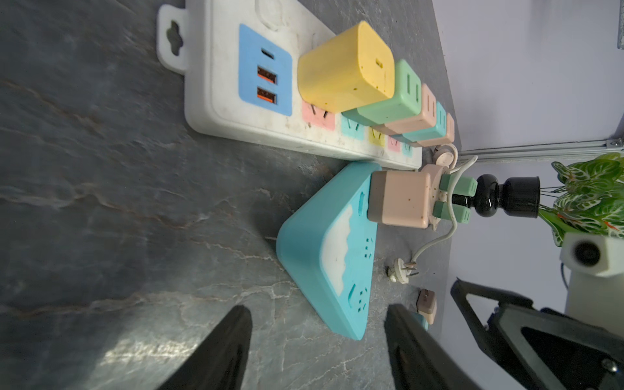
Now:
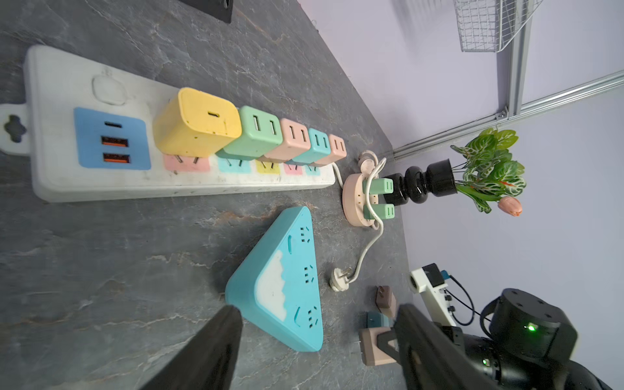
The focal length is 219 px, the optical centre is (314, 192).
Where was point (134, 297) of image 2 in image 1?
[240, 226]
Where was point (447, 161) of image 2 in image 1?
[535, 179]
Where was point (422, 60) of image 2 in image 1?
[542, 53]
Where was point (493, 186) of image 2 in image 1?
[591, 222]
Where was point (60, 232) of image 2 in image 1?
[193, 133]
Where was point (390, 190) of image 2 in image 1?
[472, 193]
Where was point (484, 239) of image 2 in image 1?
[544, 276]
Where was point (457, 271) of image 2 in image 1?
hidden
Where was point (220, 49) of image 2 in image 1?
out of view
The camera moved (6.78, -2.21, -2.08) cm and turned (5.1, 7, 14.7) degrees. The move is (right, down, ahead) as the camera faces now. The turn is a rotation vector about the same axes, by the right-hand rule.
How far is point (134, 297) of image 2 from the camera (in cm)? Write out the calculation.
Same point in image 1: (240, 226)
Lens distortion: small
Corrected for the turn = (240, 226) rotated by (-5.1, -7, -14.7) degrees = (222, 271)
Shift in x = 222 - 134 = 88 px
Pixels from centre = 222 - 314 = -92 px
Depth = (focal length * move right - pixels from centre * move ahead) / shift = (219 * 6.78 - (-92) * (-2.08)) / 88 = (1484.82 - 191.36) / 88 = 1293.46 / 88 = 14.7 cm
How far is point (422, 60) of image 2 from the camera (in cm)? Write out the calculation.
Same point in image 1: (542, 53)
Lens distortion: small, but non-square pixels can throw off triangulation
Depth ~ 58.9 cm
